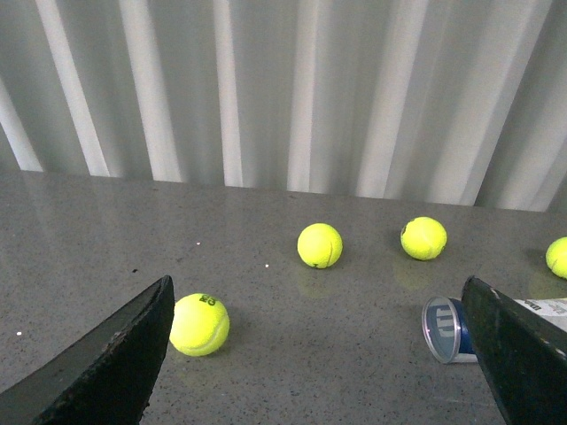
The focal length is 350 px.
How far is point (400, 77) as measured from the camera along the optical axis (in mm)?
607

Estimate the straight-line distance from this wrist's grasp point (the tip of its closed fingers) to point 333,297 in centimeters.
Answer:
39.7

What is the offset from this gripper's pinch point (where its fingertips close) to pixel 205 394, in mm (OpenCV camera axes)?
(-87, 157, 253)

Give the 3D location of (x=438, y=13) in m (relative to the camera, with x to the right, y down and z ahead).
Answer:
(0.248, -0.326, 0.560)

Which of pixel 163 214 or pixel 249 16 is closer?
pixel 249 16

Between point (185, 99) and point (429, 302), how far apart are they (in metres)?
0.55

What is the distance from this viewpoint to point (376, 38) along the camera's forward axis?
59.3 cm

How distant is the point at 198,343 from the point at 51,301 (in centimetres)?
22.4

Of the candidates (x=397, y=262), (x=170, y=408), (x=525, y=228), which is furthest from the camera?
(x=525, y=228)

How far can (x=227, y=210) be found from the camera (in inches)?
26.18

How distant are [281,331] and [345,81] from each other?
17.75 inches

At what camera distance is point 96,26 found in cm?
61.3

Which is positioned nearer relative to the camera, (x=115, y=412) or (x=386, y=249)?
(x=115, y=412)

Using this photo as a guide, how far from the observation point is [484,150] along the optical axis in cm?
66.3

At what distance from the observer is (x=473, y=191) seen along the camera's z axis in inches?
28.37

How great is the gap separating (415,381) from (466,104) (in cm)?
49.6

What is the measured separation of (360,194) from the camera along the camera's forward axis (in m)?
0.75

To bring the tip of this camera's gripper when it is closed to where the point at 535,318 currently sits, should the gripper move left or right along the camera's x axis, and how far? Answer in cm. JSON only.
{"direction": "right", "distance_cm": 4.9}

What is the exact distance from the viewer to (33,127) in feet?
2.40

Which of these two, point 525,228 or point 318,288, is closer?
point 318,288

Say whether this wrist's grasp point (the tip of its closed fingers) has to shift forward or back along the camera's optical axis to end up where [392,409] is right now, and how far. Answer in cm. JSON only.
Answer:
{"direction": "forward", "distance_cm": 25.3}

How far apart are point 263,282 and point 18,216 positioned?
1.505ft

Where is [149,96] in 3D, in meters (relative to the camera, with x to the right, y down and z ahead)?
(-0.249, -0.226, 0.654)

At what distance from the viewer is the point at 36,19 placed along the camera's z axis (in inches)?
23.94

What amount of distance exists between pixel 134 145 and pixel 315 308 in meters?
0.53

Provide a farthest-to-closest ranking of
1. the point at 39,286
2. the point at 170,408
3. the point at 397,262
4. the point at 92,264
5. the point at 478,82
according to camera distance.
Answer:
the point at 478,82
the point at 397,262
the point at 92,264
the point at 39,286
the point at 170,408

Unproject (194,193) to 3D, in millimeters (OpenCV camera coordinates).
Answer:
(-178, -49, 711)
